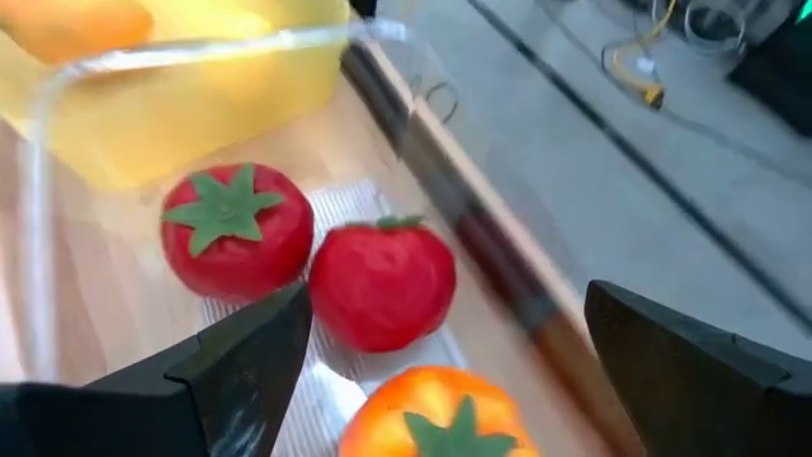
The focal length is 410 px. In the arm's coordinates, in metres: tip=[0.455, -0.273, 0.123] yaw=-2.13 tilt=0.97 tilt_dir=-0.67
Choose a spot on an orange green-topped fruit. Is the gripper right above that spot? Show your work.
Orange green-topped fruit: pixel (437, 413)
Spot straight below the gripper: (411, 369)
Error right in the image ≈ 0.008 m
Error up in the image ≈ -0.017 m
Image right, in the arm's axes = (cos(yaw), sin(yaw)) = (cos(-2.13), sin(-2.13)) = (-0.531, -0.848)
Image up, in the arm's axes = (-sin(yaw), cos(yaw)) = (0.848, -0.531)
Move = error right * image right + error up * image up = 0.008 * (-0.531, -0.848) + (-0.017) * (0.848, -0.531) = (-0.019, 0.002) m
Goal = tip + move = (0.455, -0.273) + (-0.019, 0.002) = (0.436, -0.271) m
Length of the move = sqrt((-0.019)^2 + 0.002^2) = 0.019 m
Lined up (within 0.02 m)? 0.019 < 0.02, so yes
